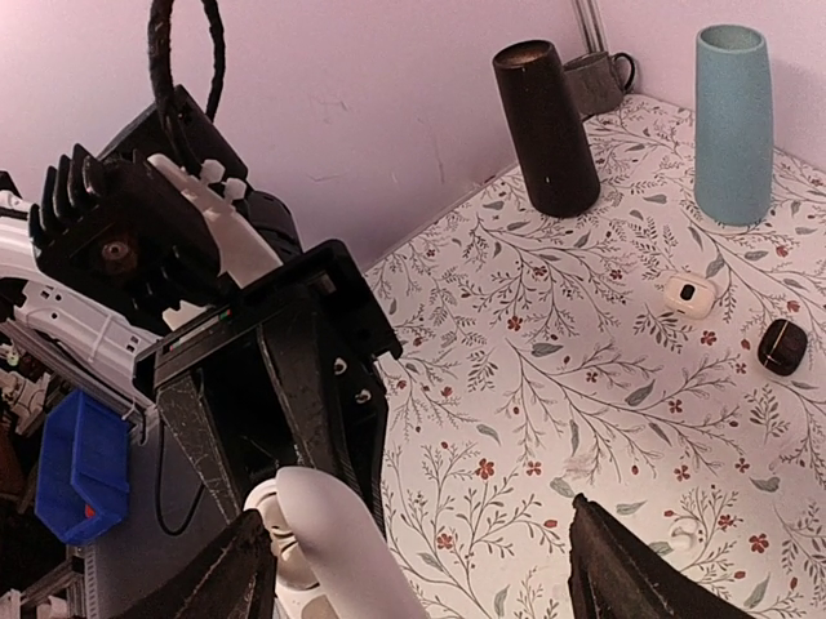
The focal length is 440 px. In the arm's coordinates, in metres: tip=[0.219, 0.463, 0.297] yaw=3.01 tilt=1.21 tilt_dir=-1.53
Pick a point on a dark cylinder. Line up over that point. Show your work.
Dark cylinder: pixel (537, 102)
Where the gripper would land: (568, 589)
Offset right in the image ≈ 0.094 m, after correcting for the viewing angle (in raw pixels, the point is left of the landing spot)
Offset up in the image ≈ 0.414 m
Image right, in the arm's axes = (cos(yaw), sin(yaw)) = (cos(3.01), sin(3.01)) = (-0.991, 0.131)
Image up, in the arm's axes = (-sin(yaw), cos(yaw)) = (-0.131, -0.991)
Move = offset right × image right + offset up × image up = 0.094 × (-0.991, 0.131) + 0.414 × (-0.131, -0.991) = (-0.147, -0.398) m
New position = tip + move = (0.219, 0.463) + (-0.147, -0.398) = (0.072, 0.065) m
Length of the move = √((-0.147)² + (-0.398)²) = 0.424 m
Lined up before the move (within 0.02 m)? 0.424 ≥ 0.02, so no
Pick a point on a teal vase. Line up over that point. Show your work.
Teal vase: pixel (736, 116)
Where the gripper would land: (568, 589)
Offset right in the image ≈ 0.274 m
Offset up in the image ≈ 0.314 m
Image right, in the arm's axes = (cos(yaw), sin(yaw)) = (cos(3.01), sin(3.01)) = (-0.991, 0.131)
Image up, in the arm's axes = (-sin(yaw), cos(yaw)) = (-0.131, -0.991)
Move = offset right × image right + offset up × image up = 0.274 × (-0.991, 0.131) + 0.314 × (-0.131, -0.991) = (-0.313, -0.275) m
New position = tip + move = (0.219, 0.463) + (-0.313, -0.275) = (-0.094, 0.188) m
Length of the move = √((-0.313)² + (-0.275)²) = 0.417 m
Lined up before the move (within 0.02 m)? 0.417 ≥ 0.02, so no
